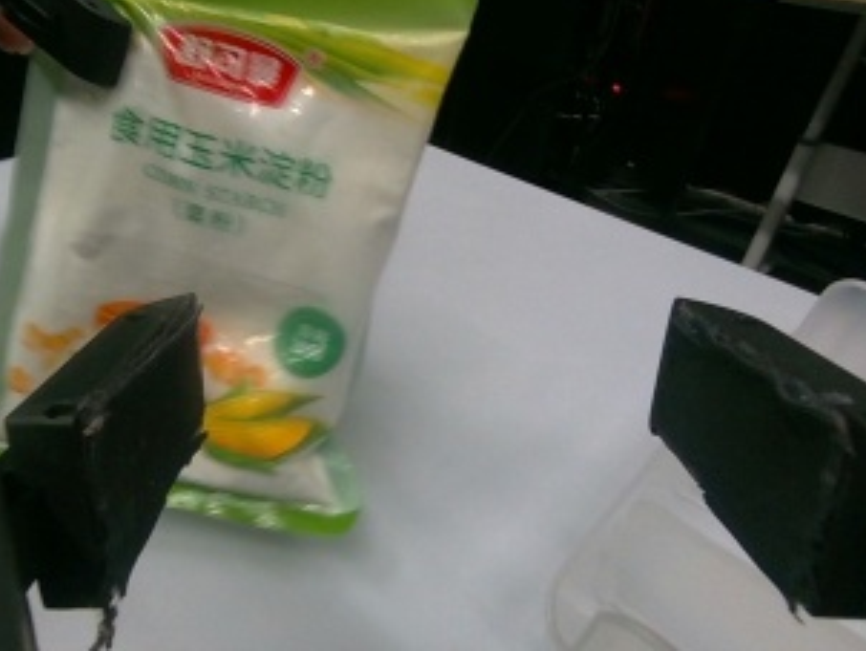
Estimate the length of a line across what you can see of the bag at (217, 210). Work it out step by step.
Real span ≈ 12.2 cm
Opposite edges: (24, 166), (390, 251)
Span in the image = √((390 - 24)² + (251 - 166)²) = 376 px
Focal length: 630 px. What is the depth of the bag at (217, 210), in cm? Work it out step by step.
Depth = focal length × real span / span in the image = 630 × 12.2 / 376 = 20.4 cm
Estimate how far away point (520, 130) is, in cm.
181.2
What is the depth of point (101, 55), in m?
0.182
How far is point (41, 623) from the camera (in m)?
0.233
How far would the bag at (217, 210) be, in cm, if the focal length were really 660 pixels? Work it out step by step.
Depth = focal length × real span / span in the image = 660 × 12.2 / 376 = 21.4 cm
